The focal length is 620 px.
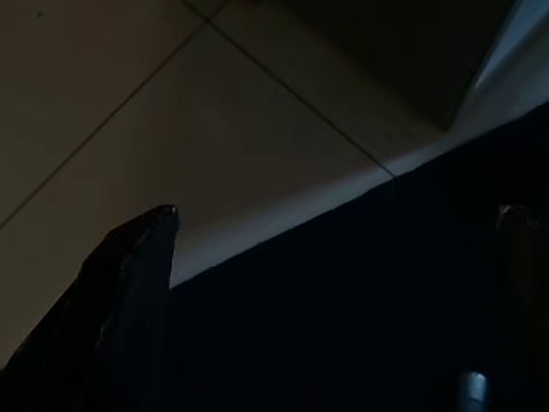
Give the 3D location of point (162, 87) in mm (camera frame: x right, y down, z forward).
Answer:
(-136, -145, 751)

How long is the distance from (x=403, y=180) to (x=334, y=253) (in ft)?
0.362

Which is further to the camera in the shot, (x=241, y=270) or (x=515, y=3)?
(x=241, y=270)

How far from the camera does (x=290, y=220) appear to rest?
68.1 centimetres

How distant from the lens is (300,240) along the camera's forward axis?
0.673 metres

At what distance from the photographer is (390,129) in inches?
27.00

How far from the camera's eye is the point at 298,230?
676mm

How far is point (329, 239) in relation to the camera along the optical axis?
66.9 cm

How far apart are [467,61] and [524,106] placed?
0.208m

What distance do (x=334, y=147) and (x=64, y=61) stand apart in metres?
0.370

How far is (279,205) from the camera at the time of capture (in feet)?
2.251

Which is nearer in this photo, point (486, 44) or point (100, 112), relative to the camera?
point (486, 44)

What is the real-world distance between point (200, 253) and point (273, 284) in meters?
0.089

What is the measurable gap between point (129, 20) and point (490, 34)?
0.495 m

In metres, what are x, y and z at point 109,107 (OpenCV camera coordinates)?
(-0.202, -0.122, 0.759)

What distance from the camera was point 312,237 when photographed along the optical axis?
672 mm

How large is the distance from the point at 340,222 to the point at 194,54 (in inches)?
10.91

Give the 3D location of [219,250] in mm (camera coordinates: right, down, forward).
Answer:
(-58, 48, 686)

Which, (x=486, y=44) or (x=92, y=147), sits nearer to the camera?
(x=486, y=44)

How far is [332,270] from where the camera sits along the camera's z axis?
2.168 ft

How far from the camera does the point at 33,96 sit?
2.573ft
